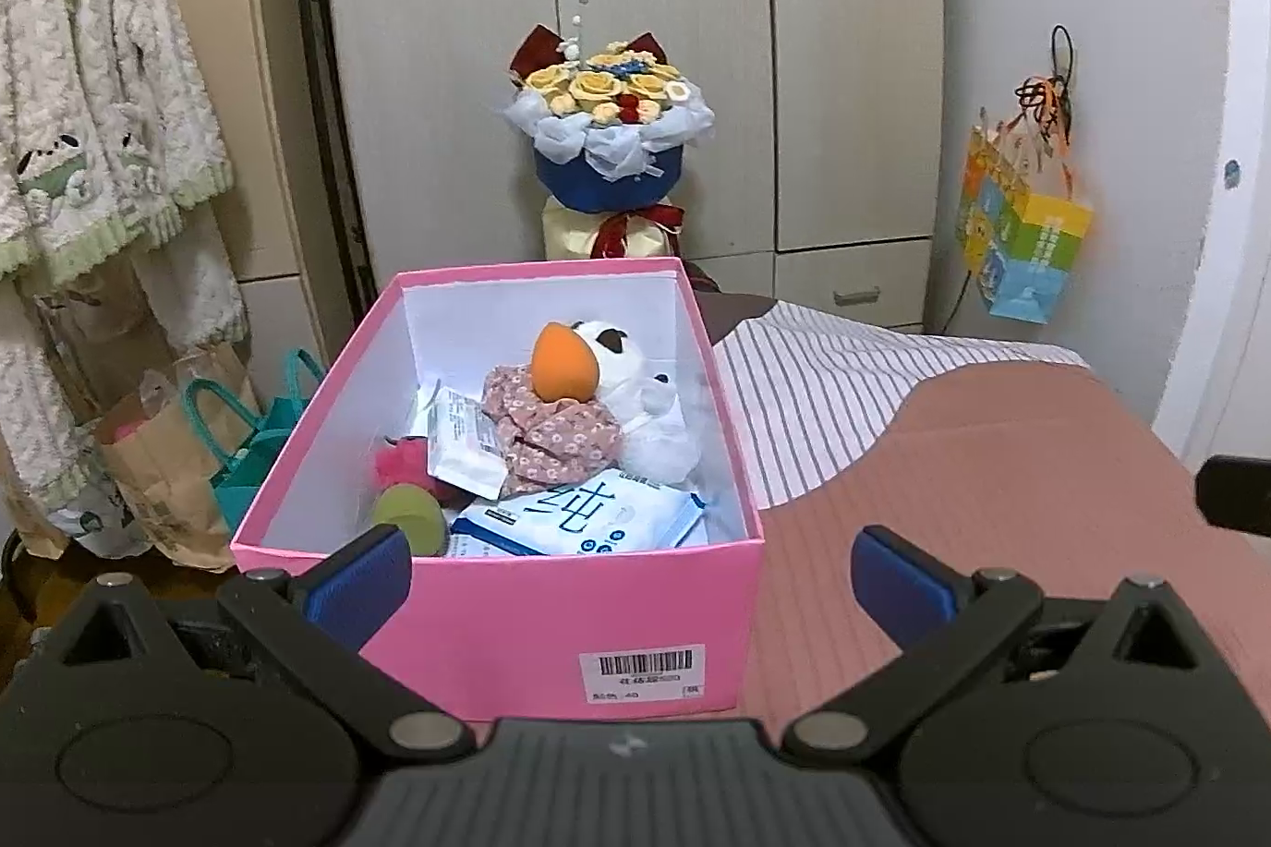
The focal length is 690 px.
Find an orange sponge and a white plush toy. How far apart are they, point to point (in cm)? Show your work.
Orange sponge: at (562, 369), depth ~ 38.7 cm
White plush toy: at (659, 453), depth ~ 37.9 cm
Difference in the image plane ~ 7.1 cm
Depth difference = 38.7 - 37.9 = 0.8 cm
Total distance = sqrt(difference in the image plane**2 + depth difference**2) = sqrt(7.1**2 + 0.8**2) = 7.1 cm
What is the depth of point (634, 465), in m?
0.383
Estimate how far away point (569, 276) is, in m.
0.469
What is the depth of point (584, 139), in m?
0.782
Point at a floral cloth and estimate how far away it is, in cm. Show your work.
Position in the image: (567, 440)
Opposite edges: (497, 432), (609, 412)
Apparent span = sqrt((609 - 497)**2 + (432 - 412)**2) = 114 px
True span ~ 6.6 cm
Distance from the camera = focal length * true span / apparent span = 690 * 6.6 / 114 = 39.9 cm
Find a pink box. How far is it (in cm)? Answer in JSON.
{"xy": [485, 636], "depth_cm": 24.2}
